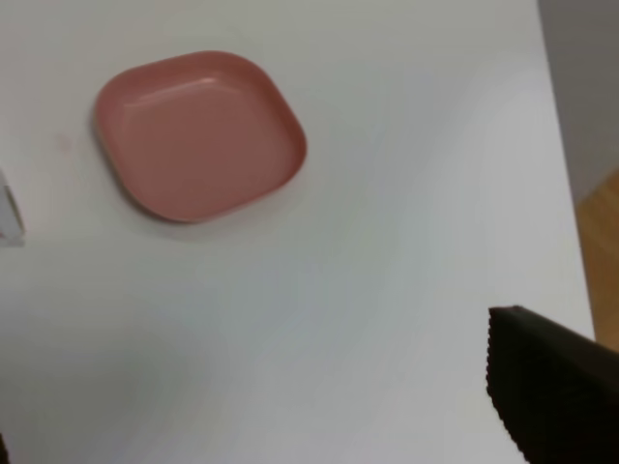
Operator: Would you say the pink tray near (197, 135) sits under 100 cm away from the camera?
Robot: Yes.
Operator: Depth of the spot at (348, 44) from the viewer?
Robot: Around 51.5 cm.
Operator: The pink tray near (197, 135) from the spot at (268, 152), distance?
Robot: Around 5.4 cm.
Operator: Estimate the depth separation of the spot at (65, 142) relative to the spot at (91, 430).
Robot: Around 9.0 cm.
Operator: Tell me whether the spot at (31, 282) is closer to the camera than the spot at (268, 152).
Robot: Yes.
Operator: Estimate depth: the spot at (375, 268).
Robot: Around 40.7 cm.
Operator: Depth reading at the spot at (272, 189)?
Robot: Around 42.4 cm.
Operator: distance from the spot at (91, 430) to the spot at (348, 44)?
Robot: Around 36.4 cm.
